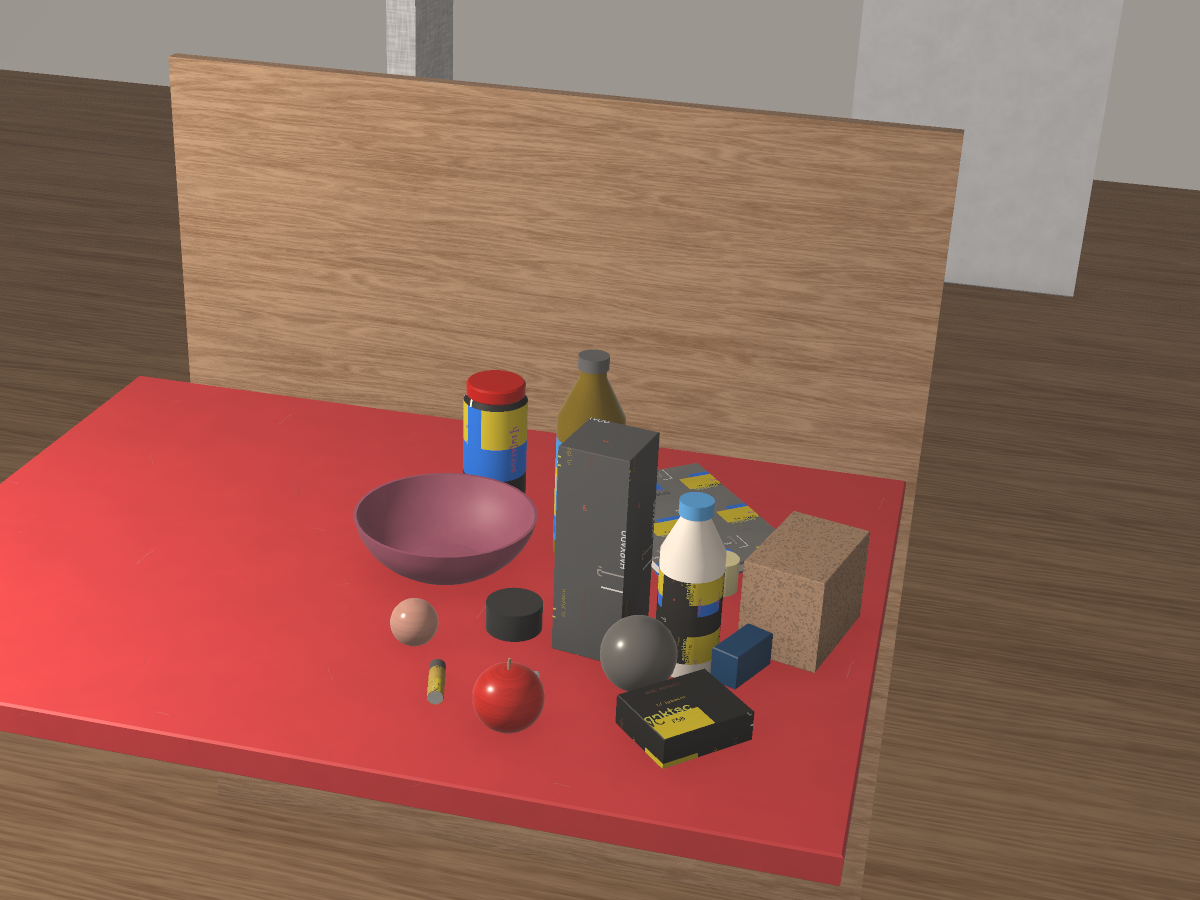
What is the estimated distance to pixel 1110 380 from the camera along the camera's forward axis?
409.7 cm

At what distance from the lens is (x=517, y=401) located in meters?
1.67

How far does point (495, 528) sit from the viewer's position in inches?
65.85

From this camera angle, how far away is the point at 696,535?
1424mm

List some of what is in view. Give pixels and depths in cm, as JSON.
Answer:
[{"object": "bowl", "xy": [445, 526], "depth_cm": 168.5}]

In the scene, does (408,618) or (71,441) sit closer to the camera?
(408,618)

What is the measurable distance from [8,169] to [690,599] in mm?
4467

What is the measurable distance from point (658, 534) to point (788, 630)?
0.24 meters

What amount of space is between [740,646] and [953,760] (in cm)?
129.0

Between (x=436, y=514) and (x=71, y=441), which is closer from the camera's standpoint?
(x=436, y=514)

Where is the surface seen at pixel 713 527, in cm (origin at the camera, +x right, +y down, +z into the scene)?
(9.7, 6.6, 143.5)

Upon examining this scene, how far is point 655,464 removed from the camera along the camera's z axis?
4.801ft

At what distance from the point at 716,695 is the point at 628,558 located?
14.1 centimetres

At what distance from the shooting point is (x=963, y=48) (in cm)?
443.2

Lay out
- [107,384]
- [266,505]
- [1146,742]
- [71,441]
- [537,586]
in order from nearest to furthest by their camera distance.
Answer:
[537,586], [266,505], [71,441], [1146,742], [107,384]

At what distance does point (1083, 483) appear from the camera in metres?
3.56

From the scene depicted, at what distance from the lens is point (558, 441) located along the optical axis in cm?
161.5

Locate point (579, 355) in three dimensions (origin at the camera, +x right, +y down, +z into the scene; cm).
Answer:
(-1.9, -8.9, 158.8)
